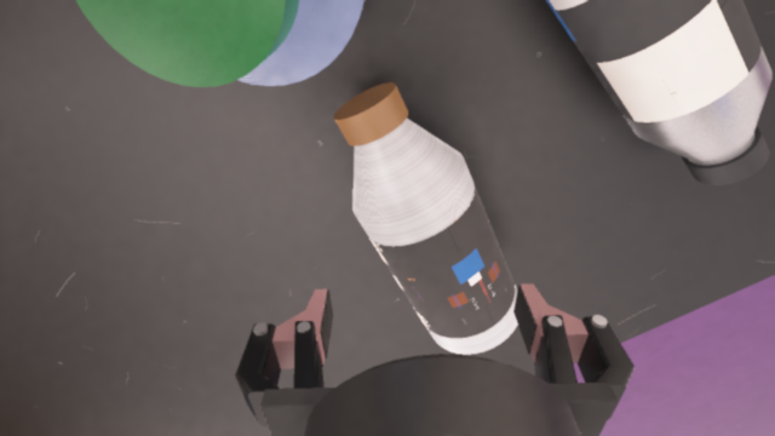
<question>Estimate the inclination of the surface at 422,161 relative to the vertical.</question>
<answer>43°</answer>
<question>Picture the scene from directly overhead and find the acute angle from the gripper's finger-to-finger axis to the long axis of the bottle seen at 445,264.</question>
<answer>66°</answer>
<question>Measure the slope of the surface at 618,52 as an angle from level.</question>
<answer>51°</answer>
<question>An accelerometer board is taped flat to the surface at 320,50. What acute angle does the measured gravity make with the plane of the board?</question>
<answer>25°</answer>
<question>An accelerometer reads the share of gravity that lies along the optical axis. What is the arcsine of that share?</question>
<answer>57°</answer>
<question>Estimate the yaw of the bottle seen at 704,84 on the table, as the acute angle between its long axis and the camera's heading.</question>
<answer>43°</answer>
